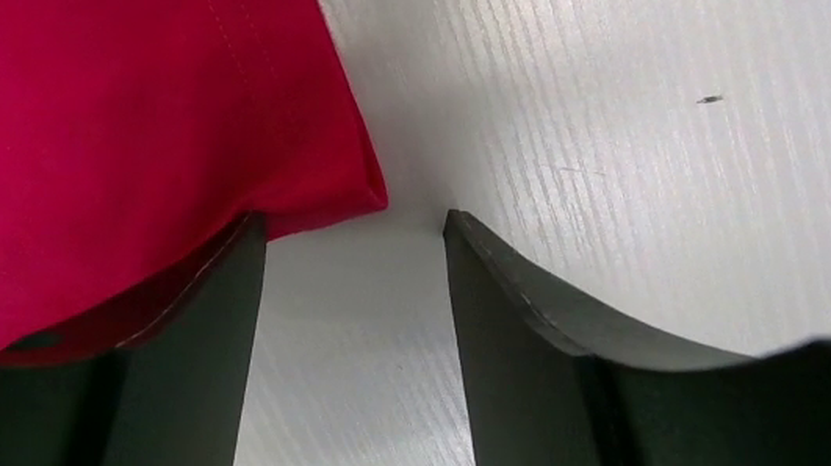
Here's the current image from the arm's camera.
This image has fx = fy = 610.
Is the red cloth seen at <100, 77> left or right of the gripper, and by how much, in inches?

left: 2.3

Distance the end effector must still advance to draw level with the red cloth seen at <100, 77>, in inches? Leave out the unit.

0.9

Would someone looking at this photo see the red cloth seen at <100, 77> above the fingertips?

yes

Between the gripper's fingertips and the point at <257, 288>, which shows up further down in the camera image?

the point at <257, 288>

